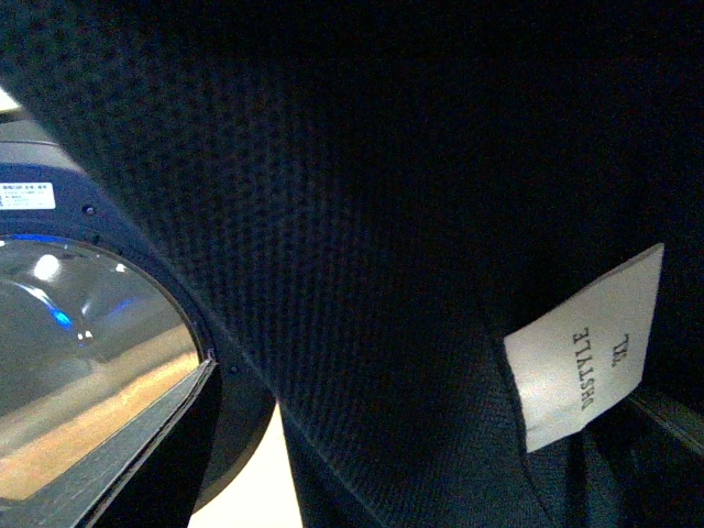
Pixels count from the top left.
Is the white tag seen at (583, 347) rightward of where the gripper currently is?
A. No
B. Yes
B. Yes
